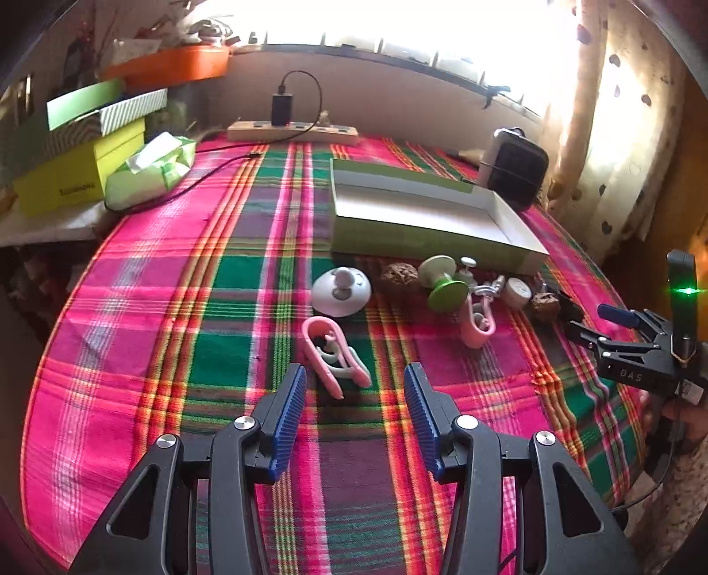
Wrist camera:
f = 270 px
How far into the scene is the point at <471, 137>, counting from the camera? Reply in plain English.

0.593 m.

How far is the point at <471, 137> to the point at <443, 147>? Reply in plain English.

My estimate is 0.089 m.

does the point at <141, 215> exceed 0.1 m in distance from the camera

Yes.

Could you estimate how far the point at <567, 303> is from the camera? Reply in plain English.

The depth is 0.220 m.

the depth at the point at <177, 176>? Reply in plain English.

Roughly 0.257 m.

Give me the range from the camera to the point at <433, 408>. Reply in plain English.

Somewhere near 0.084 m.

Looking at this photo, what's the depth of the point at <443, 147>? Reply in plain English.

Its depth is about 0.617 m.

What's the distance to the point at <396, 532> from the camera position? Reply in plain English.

Roughly 0.097 m.

